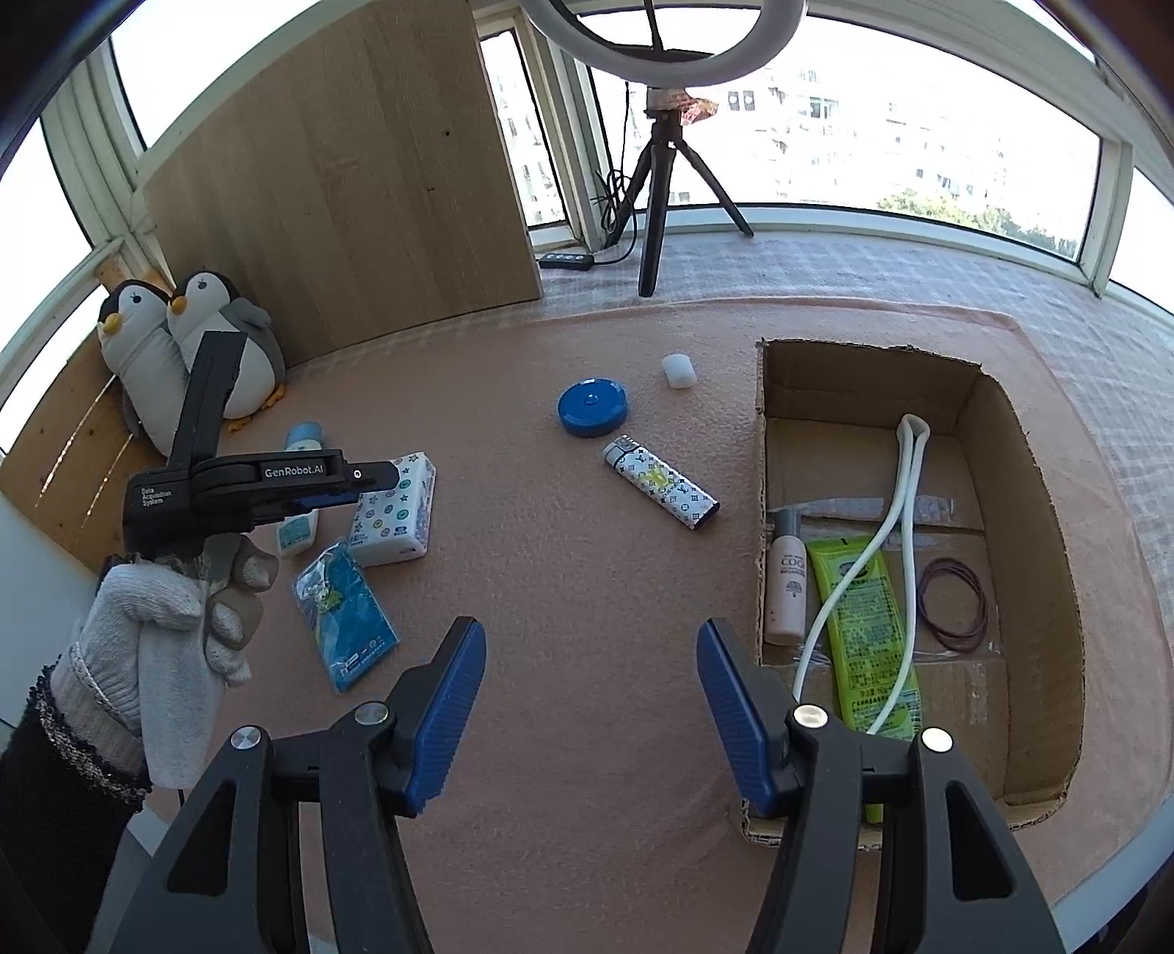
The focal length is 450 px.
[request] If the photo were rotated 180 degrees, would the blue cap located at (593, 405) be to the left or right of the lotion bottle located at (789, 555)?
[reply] right
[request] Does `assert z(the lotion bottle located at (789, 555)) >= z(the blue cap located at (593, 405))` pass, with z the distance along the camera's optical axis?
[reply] no
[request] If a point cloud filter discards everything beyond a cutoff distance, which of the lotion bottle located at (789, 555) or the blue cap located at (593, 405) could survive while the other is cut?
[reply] the lotion bottle
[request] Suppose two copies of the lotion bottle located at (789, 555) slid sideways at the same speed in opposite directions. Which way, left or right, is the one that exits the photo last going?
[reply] left
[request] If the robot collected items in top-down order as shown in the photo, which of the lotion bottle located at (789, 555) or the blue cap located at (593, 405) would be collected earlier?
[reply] the blue cap
